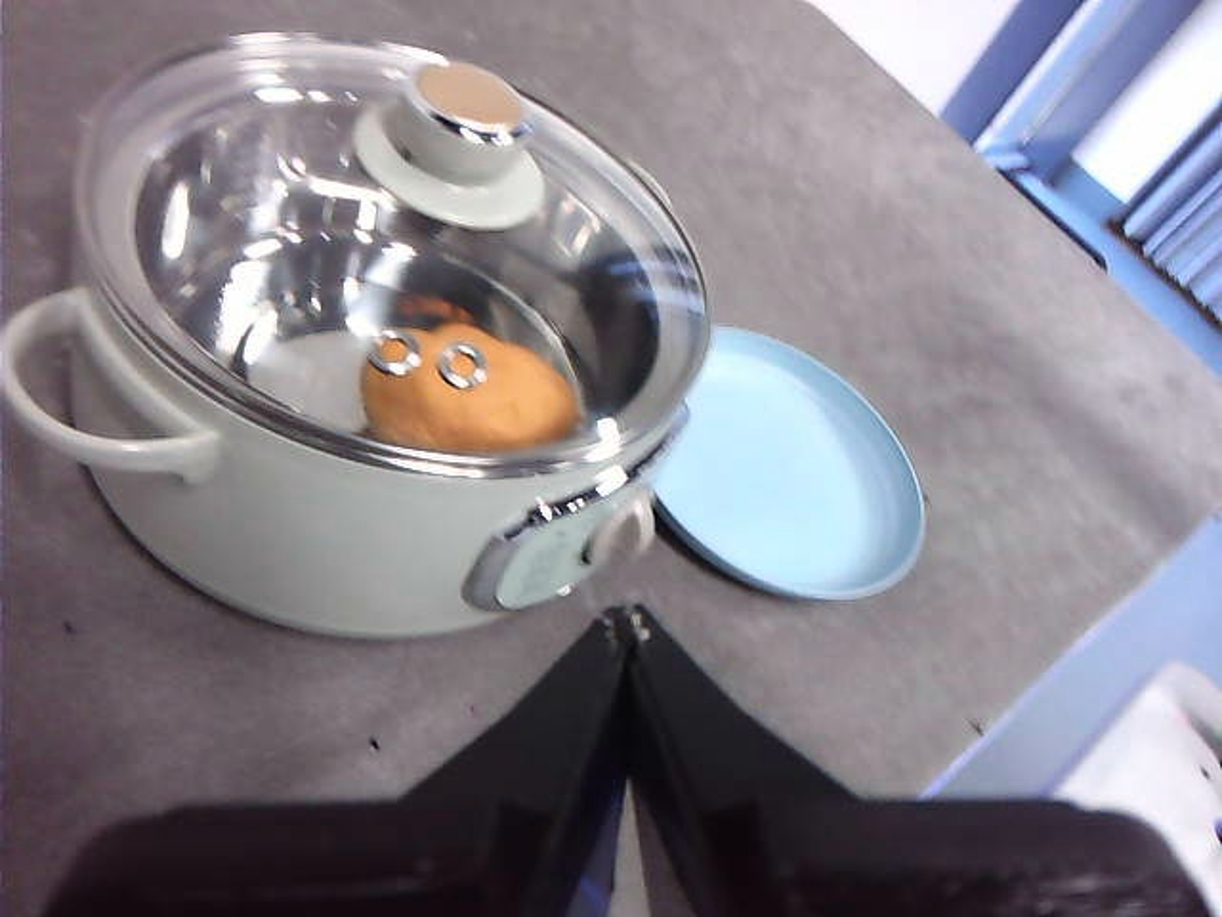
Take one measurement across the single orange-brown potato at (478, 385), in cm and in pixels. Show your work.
Actual size ≈ 8.8 cm
Edge pixels: (361, 385), (571, 385)
Size in the image = 571 - 361 = 210 px
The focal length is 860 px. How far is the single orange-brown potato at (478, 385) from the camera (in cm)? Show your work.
Depth = focal length · actual size / size in the image = 860 · 8.8 / 210 = 36.0 cm
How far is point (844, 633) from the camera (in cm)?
48.1
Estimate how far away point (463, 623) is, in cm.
35.1
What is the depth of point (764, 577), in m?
0.46
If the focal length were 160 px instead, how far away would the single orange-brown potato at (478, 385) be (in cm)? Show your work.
Depth = focal length · actual size / size in the image = 160 · 8.8 / 210 = 6.7 cm
